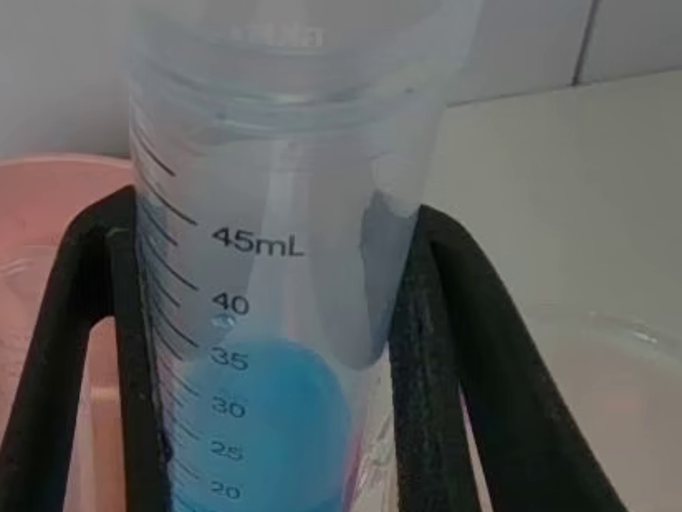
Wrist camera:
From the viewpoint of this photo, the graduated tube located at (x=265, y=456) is 12.5 centimeters away.
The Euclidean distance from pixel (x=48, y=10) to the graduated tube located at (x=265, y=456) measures 26.0 centimeters.
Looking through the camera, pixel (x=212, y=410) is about 12.0 centimeters away.
